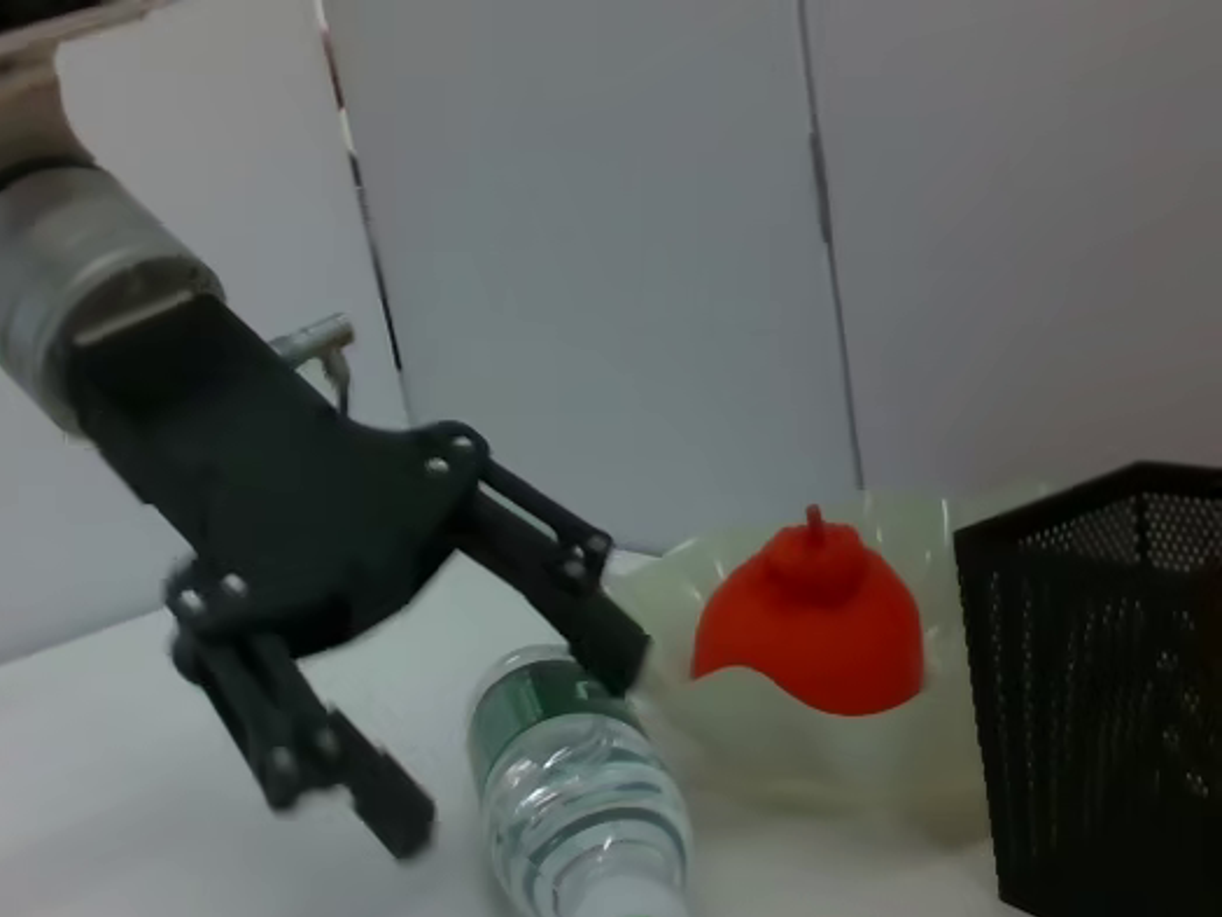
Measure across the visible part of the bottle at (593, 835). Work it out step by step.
Actual size ~ 6.0 cm
Opposite edges: (493, 863), (684, 811)
Apparent size = sqrt((684 - 493)**2 + (863 - 811)**2) = 198 px
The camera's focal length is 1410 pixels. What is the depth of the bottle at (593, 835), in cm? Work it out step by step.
Depth = focal length * actual size / apparent size = 1410 * 6.0 / 198 = 42.7 cm
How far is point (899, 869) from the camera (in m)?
0.426
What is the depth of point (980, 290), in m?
0.558
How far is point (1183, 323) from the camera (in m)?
0.492
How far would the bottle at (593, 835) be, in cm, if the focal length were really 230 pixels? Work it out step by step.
Depth = focal length * actual size / apparent size = 230 * 6.0 / 198 = 7.0 cm
